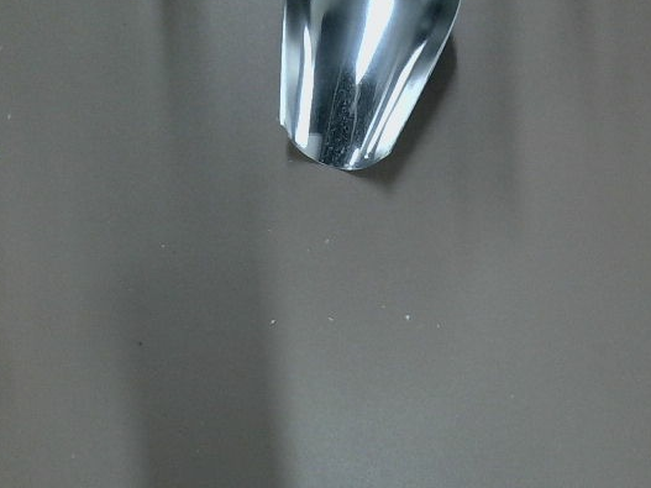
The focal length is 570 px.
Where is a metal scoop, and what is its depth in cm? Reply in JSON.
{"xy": [362, 45], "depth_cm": 32.4}
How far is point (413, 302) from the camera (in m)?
0.35
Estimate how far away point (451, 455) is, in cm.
35.5
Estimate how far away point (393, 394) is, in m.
0.35
